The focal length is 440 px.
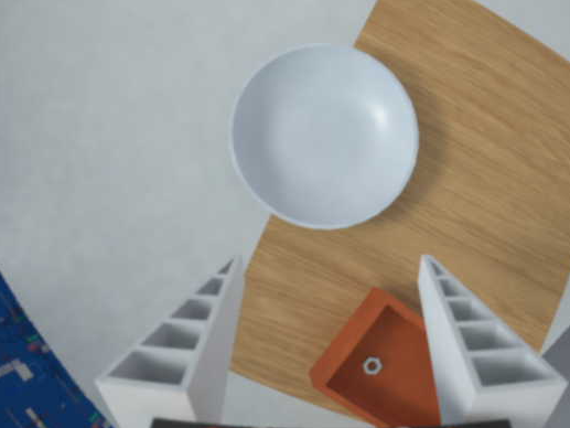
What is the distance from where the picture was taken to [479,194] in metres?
0.340

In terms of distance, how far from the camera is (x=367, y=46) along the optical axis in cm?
34.2

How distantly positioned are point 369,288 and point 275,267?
74 millimetres

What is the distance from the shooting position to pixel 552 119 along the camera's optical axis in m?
0.346

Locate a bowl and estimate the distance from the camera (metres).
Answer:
(323, 136), 0.333 metres

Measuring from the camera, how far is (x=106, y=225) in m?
0.330

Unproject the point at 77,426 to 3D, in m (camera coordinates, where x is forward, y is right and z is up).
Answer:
(0.599, -0.335, -0.332)

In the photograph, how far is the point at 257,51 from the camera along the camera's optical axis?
0.340 metres

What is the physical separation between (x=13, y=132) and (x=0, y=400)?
0.385 meters

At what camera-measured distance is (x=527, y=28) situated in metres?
0.351

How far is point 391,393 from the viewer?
32.8 centimetres

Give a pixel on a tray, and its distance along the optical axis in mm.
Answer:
(398, 372), 328 mm

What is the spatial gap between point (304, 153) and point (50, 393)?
0.574 meters

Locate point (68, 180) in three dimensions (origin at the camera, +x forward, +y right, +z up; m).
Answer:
(0.330, -0.175, 0.026)

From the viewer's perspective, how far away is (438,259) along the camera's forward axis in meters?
0.336
